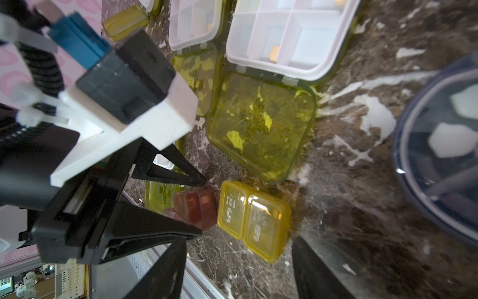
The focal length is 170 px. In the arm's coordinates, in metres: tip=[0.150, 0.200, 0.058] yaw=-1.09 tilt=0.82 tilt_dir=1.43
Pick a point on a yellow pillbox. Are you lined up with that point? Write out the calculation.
Yellow pillbox: pixel (255, 222)
Going straight down, the gripper lands at: (265, 227)
Gap right in the picture ≈ -0.008 m
Gap up in the picture ≈ 0.001 m
Picture right, in the arm's axes = (cos(yaw), sin(yaw)) = (cos(-1.09), sin(-1.09)) = (0.462, -0.887)
Picture up, in the arm's axes = (-sin(yaw), cos(yaw)) = (0.887, 0.462)
Move = gap right · picture right + gap up · picture up = -0.008 · (0.462, -0.887) + 0.001 · (0.887, 0.462) = (-0.003, 0.008) m
Target = tip + move = (0.150, 0.200) + (-0.003, 0.008) = (0.147, 0.208) m
Length of the move = √((-0.003)² + 0.008²) = 0.009 m
Lined up (within 0.02 m)? 0.009 < 0.02, so yes
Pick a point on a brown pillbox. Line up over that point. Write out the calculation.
Brown pillbox: pixel (193, 211)
Going straight down, the gripper lands at: (265, 227)
Gap right in the picture ≈ -0.087 m
Gap up in the picture ≈ -0.011 m, after correcting for the viewing angle (in raw pixels, the point is above the landing spot)
Picture right, in the arm's axes = (cos(yaw), sin(yaw)) = (cos(-1.09), sin(-1.09)) = (0.462, -0.887)
Picture up, in the arm's axes = (-sin(yaw), cos(yaw)) = (0.887, 0.462)
Move = gap right · picture right + gap up · picture up = -0.087 · (0.462, -0.887) + (-0.011) · (0.887, 0.462) = (-0.050, 0.072) m
Target = tip + move = (0.150, 0.200) + (-0.050, 0.072) = (0.100, 0.272) m
Length of the move = √((-0.050)² + 0.072²) = 0.088 m
Lined up to begin with (within 0.02 m)? 0.088 ≥ 0.02, so no
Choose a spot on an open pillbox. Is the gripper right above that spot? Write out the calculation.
Open pillbox: pixel (284, 33)
Going straight down, the gripper lands at: (265, 227)
Gap right in the picture ≈ 0.011 m
Gap up in the picture ≈ 0.121 m
Picture right, in the arm's axes = (cos(yaw), sin(yaw)) = (cos(-1.09), sin(-1.09)) = (0.462, -0.887)
Picture up, in the arm's axes = (-sin(yaw), cos(yaw)) = (0.887, 0.462)
Move = gap right · picture right + gap up · picture up = 0.011 · (0.462, -0.887) + 0.121 · (0.887, 0.462) = (0.112, 0.046) m
Target = tip + move = (0.150, 0.200) + (0.112, 0.046) = (0.262, 0.246) m
Length of the move = √(0.112² + 0.046²) = 0.121 m
Lined up (within 0.02 m)? 0.121 ≥ 0.02, so no
